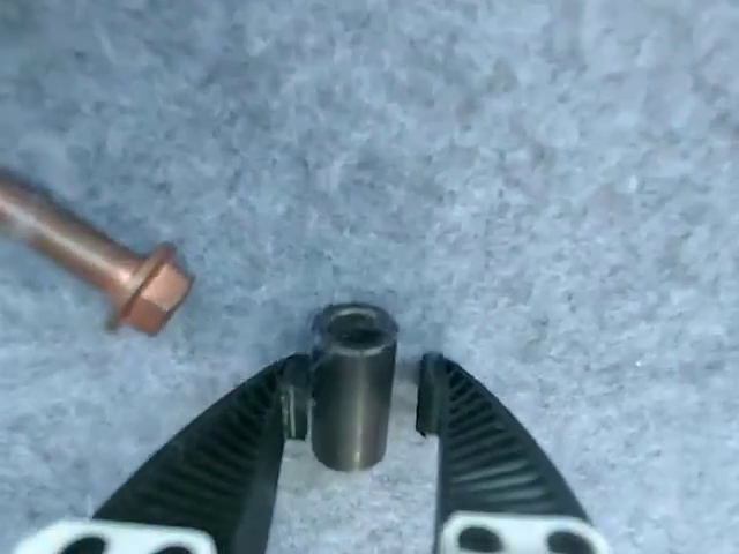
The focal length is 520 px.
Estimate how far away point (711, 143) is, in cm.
9.7
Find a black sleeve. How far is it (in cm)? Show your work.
Pixel: (352, 403)
Opposite edges: (345, 471), (357, 302)
Size in pixels = √((357 − 345)² + (471 − 302)²) = 169 px
Actual size ≈ 3.7 cm
Distance from the camera = focal length × actual size / size in pixels = 520 × 3.7 / 169 = 11.4 cm
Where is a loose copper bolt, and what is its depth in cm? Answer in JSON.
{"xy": [110, 268], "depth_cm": 9.9}
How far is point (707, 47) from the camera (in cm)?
8.9
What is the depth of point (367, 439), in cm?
11.2
